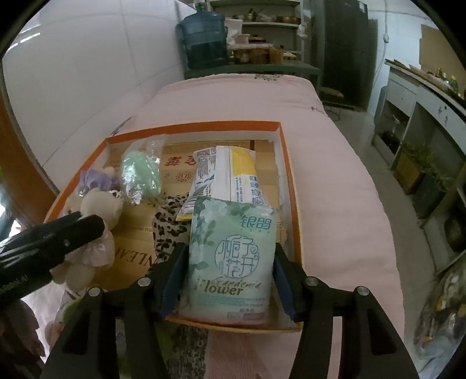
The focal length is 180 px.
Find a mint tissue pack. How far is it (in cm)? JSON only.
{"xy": [232, 244], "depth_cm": 9.9}
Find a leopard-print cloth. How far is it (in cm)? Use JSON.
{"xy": [169, 232], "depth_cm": 13.1}
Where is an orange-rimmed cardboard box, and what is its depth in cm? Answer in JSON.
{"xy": [134, 254], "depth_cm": 14.8}
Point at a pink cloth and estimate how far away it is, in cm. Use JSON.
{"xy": [348, 247], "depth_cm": 13.5}
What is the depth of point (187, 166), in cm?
21.9
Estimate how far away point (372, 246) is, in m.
0.130
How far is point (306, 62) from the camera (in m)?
1.521
